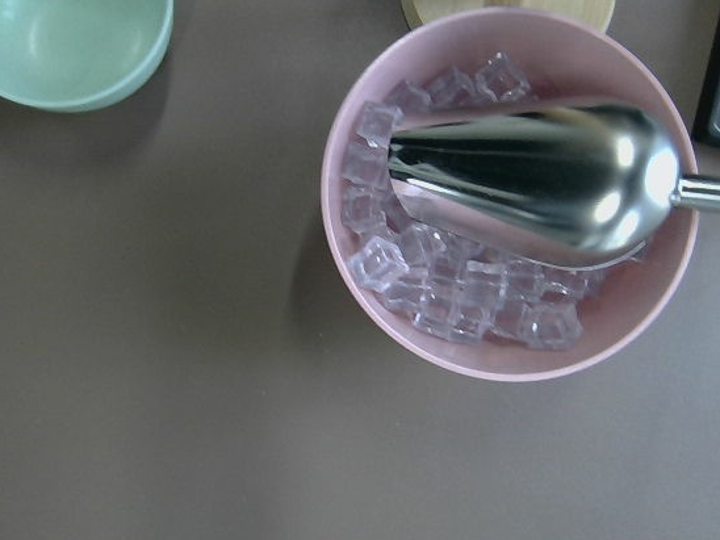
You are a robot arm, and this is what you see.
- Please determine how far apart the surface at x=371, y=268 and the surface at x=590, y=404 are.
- Around 7.3 in
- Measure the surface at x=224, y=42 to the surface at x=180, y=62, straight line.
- Around 1.3 in
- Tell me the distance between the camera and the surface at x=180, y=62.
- Around 16.1 in
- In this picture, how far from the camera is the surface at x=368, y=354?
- Around 15.7 in
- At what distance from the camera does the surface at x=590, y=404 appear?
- Around 16.0 in
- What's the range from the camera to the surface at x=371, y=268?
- Around 13.3 in
